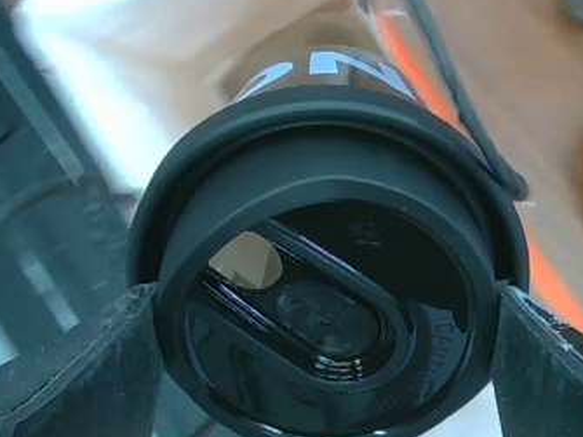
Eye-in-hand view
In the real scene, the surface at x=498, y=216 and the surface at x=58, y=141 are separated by 45.1 centimeters, point to point.
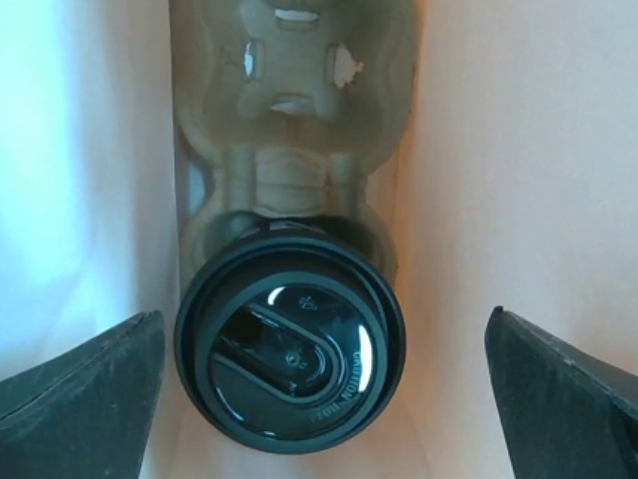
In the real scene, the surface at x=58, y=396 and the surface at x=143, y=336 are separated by 4.0 centimeters, point to point.
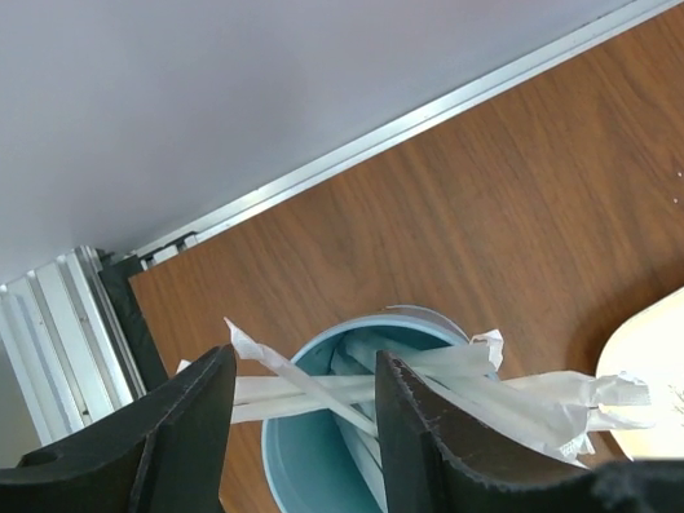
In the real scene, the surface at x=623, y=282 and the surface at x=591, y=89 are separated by 13.1 centimeters, point to point.
